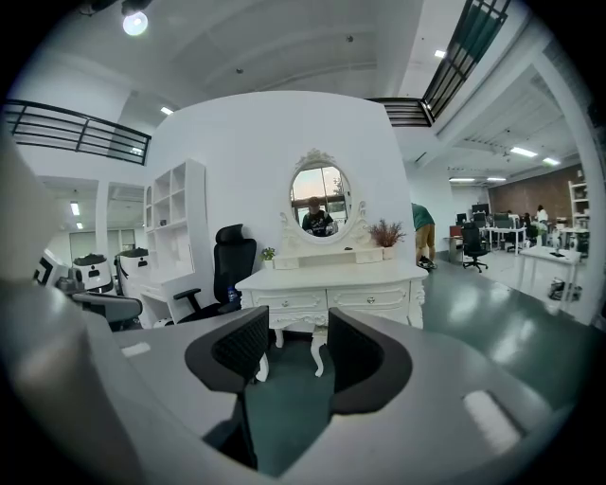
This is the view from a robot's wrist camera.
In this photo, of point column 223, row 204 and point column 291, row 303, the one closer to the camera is point column 291, row 303.
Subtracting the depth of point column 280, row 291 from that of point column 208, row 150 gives 632mm.
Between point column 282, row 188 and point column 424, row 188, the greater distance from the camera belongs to point column 424, row 188.
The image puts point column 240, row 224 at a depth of 1196mm.
